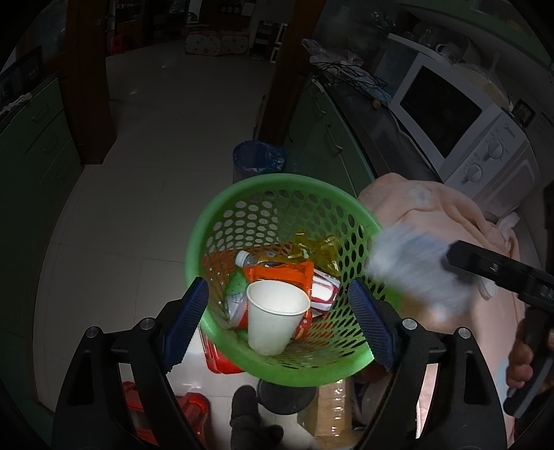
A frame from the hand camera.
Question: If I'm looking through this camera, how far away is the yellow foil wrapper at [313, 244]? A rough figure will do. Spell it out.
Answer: Thirty-four centimetres.

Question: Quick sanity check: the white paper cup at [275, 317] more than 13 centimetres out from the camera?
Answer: Yes.

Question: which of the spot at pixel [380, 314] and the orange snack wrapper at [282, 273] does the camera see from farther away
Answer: The orange snack wrapper at [282, 273].

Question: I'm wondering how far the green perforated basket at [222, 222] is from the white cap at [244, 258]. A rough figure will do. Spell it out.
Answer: Eleven centimetres.

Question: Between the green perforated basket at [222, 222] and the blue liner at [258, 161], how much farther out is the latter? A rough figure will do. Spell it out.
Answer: Eighty-seven centimetres.

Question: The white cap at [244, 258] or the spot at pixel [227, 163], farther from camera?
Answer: The spot at pixel [227, 163].

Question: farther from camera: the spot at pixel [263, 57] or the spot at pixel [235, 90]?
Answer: The spot at pixel [263, 57].

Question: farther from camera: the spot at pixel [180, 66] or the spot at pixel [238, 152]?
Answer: The spot at pixel [180, 66].

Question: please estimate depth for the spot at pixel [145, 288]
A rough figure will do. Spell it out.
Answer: Seventy-seven centimetres.

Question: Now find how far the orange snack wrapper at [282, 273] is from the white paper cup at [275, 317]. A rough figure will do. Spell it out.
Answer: Eight centimetres.

